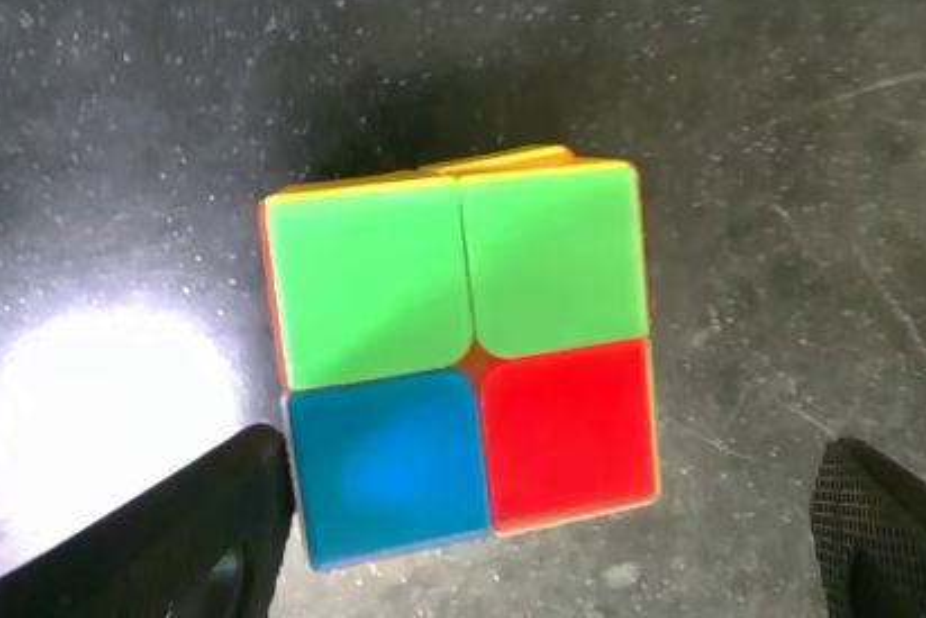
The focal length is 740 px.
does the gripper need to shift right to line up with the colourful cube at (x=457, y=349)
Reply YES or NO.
NO
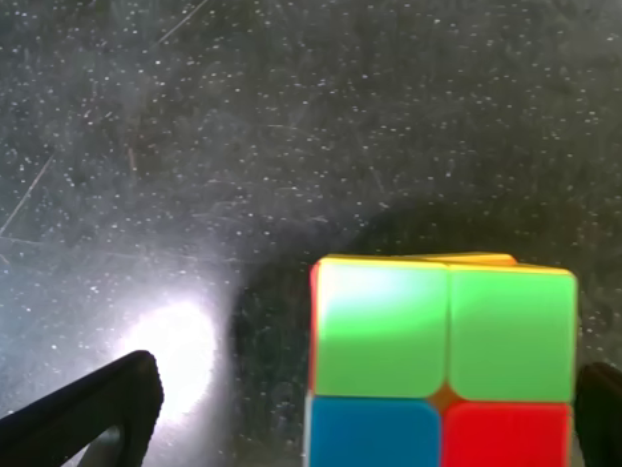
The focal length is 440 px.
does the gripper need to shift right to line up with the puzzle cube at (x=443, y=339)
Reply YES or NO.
YES
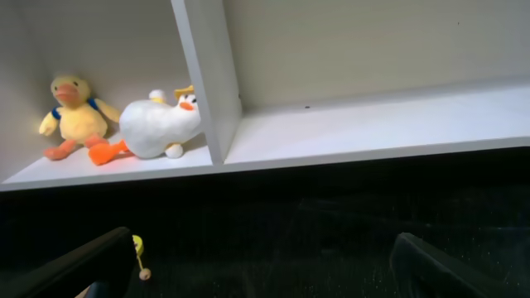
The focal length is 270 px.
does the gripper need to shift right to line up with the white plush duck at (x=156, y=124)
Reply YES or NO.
NO
